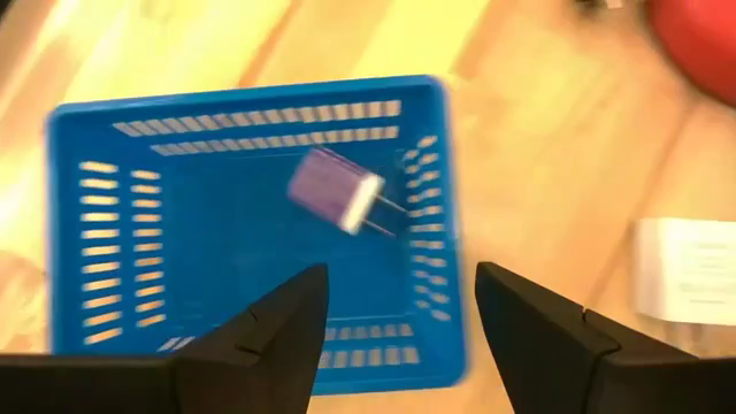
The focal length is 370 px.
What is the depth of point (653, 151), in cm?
18.8
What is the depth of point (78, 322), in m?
0.14
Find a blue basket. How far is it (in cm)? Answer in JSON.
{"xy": [247, 224], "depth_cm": 19.0}
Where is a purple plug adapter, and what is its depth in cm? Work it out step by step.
Location: (336, 191)
Edges: (333, 222), (362, 168)
Size in the image = sqrt((362 - 333)**2 + (222 - 168)**2) = 61 px
Actual size ~ 2.7 cm
Depth = focal length * actual size / size in the image = 370 * 2.7 / 61 = 16.4 cm
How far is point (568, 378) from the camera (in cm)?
6.5
